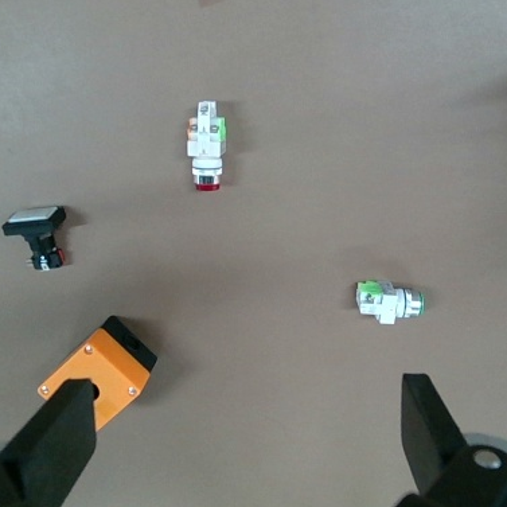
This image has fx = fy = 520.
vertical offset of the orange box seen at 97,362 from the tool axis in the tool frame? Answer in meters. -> 0.127 down
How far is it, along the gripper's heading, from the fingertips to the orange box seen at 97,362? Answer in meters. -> 0.314
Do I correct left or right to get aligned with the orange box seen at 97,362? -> left
